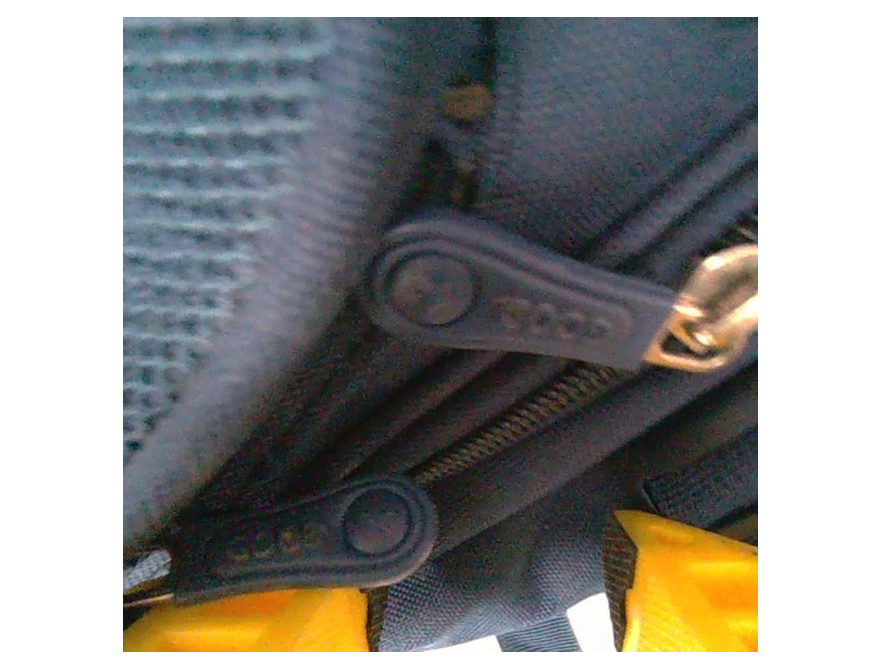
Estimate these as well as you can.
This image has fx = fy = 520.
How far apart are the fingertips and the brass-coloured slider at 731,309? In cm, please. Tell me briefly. Measured at the fingertips, my distance to the brass-coloured slider at 731,309 is 5.6 centimeters.
